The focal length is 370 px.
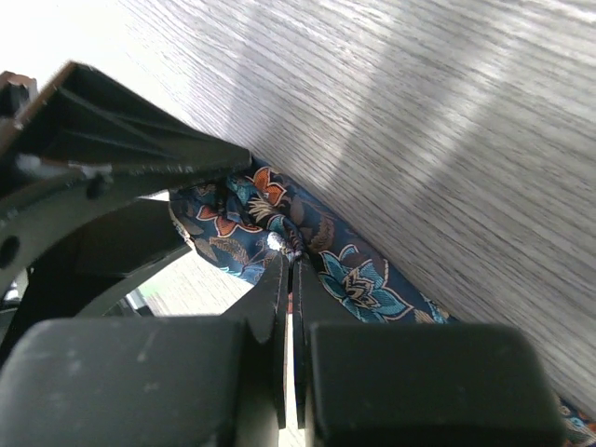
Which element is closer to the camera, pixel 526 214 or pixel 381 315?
pixel 526 214

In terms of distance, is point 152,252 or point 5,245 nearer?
point 5,245

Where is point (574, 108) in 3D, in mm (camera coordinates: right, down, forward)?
(65, -27, 86)

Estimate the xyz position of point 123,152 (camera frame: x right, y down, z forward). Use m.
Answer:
(-0.066, -0.026, 0.135)

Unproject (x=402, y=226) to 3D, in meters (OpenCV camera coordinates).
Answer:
(0.036, 0.001, 0.128)

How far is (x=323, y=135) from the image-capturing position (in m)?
0.144

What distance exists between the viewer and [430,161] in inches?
4.53

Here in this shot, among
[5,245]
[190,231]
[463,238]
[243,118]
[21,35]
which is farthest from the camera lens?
[21,35]

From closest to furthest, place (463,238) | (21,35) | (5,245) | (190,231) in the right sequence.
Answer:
(5,245) → (463,238) → (190,231) → (21,35)

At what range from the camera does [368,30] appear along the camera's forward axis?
118 millimetres

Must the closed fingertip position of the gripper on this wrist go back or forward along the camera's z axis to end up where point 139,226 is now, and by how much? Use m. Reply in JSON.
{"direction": "forward", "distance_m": 0.020}

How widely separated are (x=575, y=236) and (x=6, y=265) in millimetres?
142

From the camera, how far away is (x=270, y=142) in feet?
0.549

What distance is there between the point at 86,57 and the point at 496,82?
1.102ft

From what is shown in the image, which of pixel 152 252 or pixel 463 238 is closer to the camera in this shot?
pixel 463 238

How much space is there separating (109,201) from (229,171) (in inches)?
2.17

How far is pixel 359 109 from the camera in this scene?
0.422ft

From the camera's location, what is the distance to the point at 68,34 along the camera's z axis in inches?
12.95

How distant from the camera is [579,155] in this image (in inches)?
3.44

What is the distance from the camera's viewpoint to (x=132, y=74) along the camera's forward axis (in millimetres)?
253

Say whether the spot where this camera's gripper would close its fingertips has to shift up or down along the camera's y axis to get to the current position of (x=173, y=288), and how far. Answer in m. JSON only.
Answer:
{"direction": "down", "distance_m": 0.036}

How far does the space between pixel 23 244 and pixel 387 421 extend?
9.8cm

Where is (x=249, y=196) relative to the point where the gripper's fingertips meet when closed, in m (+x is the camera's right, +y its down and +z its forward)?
(-0.019, -0.029, 0.010)

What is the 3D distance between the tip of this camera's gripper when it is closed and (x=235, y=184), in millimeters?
46

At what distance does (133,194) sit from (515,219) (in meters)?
0.121

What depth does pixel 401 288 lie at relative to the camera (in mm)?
129

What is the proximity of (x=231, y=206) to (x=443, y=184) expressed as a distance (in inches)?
3.42
